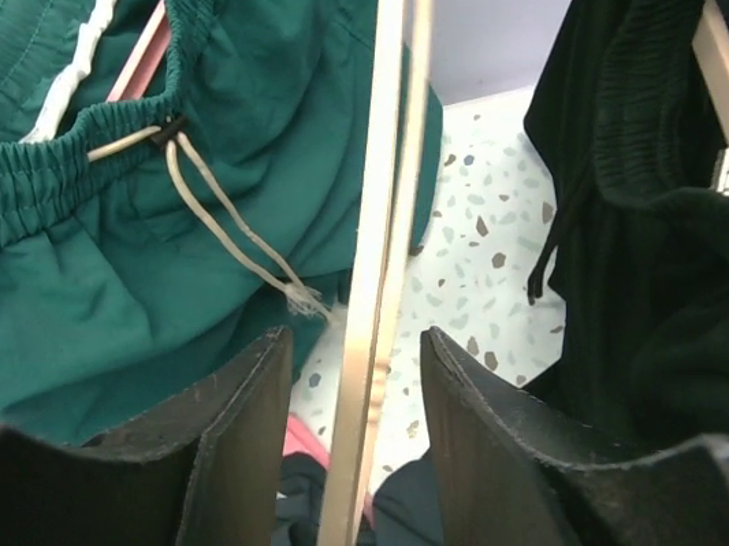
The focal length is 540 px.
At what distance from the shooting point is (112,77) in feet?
0.945

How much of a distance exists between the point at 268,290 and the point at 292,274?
100 mm

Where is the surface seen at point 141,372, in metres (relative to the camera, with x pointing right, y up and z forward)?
(-0.138, -0.062, 0.330)

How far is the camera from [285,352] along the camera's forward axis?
14.0 centimetres

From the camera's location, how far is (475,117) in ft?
2.225

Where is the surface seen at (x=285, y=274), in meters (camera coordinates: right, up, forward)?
(-0.062, -0.001, 0.422)

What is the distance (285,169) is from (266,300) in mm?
139

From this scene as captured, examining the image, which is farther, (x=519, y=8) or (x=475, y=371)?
(x=519, y=8)

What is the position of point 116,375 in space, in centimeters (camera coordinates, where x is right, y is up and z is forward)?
(-14.2, -5.9, 30.6)

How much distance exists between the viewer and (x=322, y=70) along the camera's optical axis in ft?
1.520

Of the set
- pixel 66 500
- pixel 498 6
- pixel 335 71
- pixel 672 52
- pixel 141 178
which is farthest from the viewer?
pixel 498 6

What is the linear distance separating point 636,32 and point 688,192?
0.096m

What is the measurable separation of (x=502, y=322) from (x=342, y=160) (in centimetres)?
23.7

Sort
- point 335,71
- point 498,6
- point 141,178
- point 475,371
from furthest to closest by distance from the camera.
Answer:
point 498,6 > point 335,71 > point 141,178 > point 475,371

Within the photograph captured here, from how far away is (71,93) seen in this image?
0.264 meters

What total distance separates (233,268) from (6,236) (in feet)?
0.501

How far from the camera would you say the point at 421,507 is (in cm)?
45.9

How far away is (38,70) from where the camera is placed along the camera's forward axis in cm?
26.0

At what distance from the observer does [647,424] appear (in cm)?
24.0

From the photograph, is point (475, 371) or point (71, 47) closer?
point (475, 371)

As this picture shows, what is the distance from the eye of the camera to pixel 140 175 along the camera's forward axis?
0.290 metres

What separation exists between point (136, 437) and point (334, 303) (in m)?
0.503

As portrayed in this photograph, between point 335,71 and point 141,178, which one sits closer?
point 141,178
